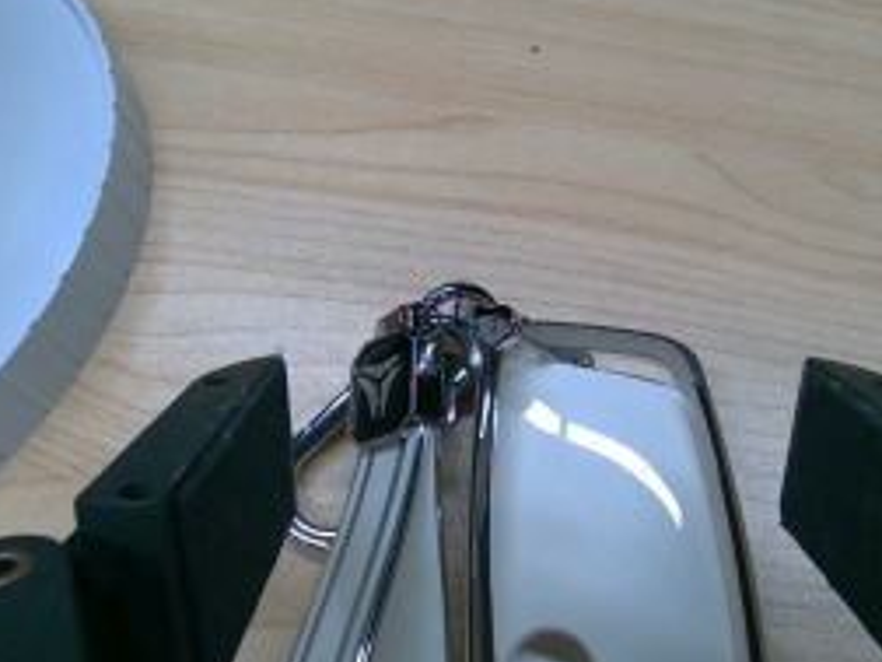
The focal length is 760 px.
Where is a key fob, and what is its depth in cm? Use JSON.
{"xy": [617, 649], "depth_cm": 10.4}
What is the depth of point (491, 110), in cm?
16.4
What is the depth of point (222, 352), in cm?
14.0
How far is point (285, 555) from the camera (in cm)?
12.4
